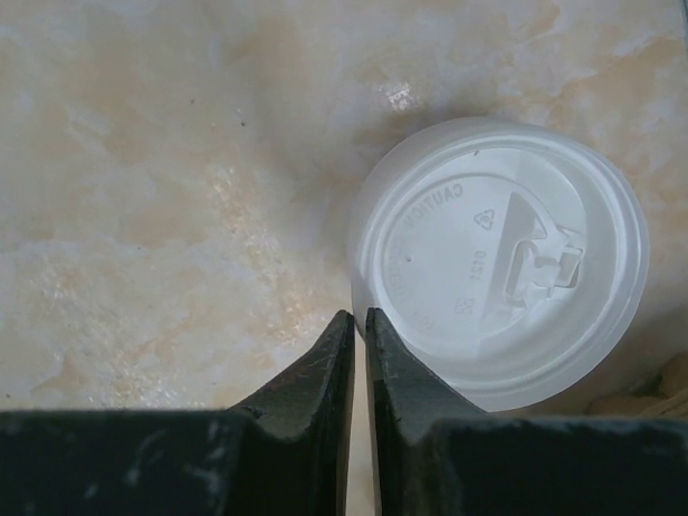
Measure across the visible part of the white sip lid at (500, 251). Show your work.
Actual span ≈ 10.4 cm
Edge pixels: (382, 161), (618, 341)
Span in pixels = √((618 - 382)² + (341 - 161)²) = 297 px
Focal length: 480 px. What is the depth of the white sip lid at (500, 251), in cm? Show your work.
Distance from the camera = focal length · actual span / span in pixels = 480 · 10.4 / 297 = 16.8 cm
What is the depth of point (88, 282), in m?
0.19
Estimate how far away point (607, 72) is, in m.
0.19
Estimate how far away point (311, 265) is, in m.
0.20
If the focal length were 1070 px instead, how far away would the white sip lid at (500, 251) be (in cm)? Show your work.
Distance from the camera = focal length · actual span / span in pixels = 1070 · 10.4 / 297 = 37.5 cm
